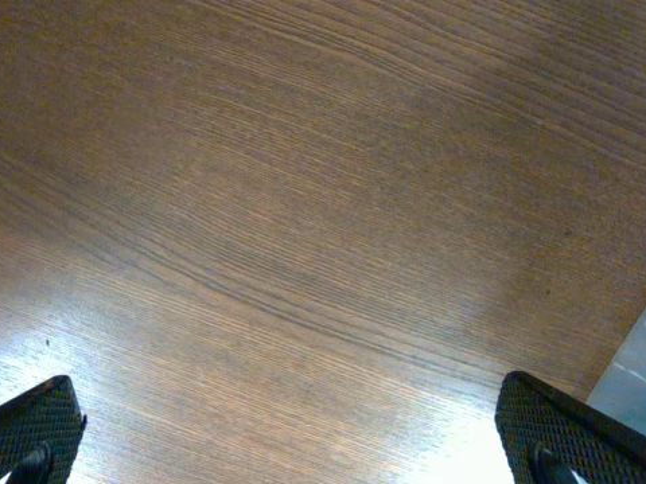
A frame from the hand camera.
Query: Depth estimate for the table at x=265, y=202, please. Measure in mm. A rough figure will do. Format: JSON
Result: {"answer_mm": 266}
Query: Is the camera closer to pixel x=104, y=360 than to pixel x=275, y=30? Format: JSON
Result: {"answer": false}
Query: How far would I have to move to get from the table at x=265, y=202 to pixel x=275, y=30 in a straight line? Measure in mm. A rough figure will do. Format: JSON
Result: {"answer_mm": 98}
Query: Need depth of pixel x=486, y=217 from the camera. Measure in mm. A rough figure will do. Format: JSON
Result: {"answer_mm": 267}
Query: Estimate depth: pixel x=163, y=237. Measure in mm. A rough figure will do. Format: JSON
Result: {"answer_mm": 272}
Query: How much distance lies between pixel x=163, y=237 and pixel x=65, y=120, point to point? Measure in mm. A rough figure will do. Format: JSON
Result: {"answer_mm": 93}
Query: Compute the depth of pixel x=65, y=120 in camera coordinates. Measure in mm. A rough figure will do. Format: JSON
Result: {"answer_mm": 256}
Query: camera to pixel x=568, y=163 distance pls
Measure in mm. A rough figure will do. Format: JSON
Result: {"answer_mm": 259}
